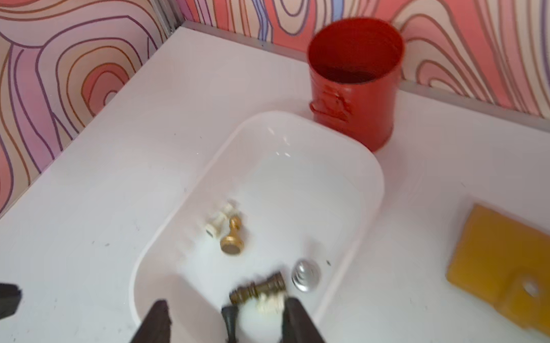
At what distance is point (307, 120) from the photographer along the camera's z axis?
38.8 cm

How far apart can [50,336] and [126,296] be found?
0.094 metres

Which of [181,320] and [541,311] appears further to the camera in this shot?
[181,320]

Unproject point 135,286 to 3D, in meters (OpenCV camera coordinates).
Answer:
(-0.133, 0.100, 0.324)

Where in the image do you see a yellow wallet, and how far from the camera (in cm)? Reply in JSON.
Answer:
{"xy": [533, 288], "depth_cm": 32.2}

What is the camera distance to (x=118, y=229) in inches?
16.77

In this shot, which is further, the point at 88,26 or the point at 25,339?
the point at 88,26

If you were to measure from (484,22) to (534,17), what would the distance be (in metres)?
0.041

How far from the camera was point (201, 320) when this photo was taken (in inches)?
14.19

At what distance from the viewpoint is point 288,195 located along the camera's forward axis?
40.9cm

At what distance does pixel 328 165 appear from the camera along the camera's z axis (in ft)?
1.357

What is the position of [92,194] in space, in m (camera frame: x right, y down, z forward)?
(-0.258, 0.031, 0.460)

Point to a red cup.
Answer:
(354,82)

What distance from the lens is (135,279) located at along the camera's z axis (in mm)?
326

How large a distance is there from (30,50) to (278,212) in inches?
16.91

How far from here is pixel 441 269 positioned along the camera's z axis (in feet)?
1.165

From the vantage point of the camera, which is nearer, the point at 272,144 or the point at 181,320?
the point at 181,320

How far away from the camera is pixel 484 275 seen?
335 mm

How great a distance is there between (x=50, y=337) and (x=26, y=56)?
0.363 m
